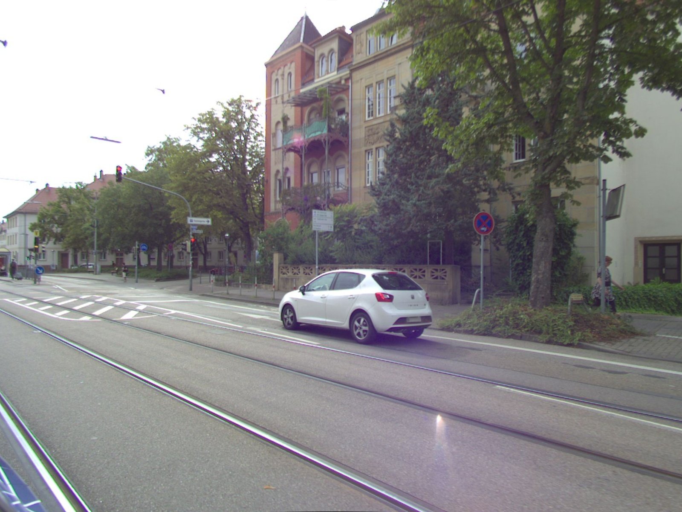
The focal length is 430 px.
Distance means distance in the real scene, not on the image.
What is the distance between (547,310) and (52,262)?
286 feet

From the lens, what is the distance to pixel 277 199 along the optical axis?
3280 cm

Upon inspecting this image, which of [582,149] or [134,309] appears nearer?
[582,149]

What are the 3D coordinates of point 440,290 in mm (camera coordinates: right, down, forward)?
(1901, 632, 8099)

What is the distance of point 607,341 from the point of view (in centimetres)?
866

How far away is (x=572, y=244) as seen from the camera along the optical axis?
503 inches

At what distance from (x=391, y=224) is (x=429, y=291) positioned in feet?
26.8

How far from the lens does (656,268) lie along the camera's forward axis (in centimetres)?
2151

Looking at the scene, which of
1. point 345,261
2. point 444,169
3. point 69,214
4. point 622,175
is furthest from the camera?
point 69,214

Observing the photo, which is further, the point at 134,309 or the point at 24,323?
the point at 134,309

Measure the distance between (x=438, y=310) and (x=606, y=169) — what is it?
1585 centimetres

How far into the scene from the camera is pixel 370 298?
797cm

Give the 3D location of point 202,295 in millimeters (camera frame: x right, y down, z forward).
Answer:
(-7282, 1981, 22233)

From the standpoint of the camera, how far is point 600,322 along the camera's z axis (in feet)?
30.4

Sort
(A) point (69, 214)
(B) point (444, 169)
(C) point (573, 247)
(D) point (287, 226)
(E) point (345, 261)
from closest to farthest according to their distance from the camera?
1. (C) point (573, 247)
2. (B) point (444, 169)
3. (E) point (345, 261)
4. (D) point (287, 226)
5. (A) point (69, 214)

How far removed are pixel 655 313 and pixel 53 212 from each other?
79.7 meters

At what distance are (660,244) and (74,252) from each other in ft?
267

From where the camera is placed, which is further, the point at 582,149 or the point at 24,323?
the point at 24,323

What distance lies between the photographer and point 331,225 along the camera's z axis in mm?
16347

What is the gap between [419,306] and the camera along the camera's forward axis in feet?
25.0

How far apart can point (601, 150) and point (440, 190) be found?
5.09m

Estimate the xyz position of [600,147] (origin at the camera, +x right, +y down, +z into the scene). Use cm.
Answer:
(578, -234, 954)

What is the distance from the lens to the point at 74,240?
6256cm
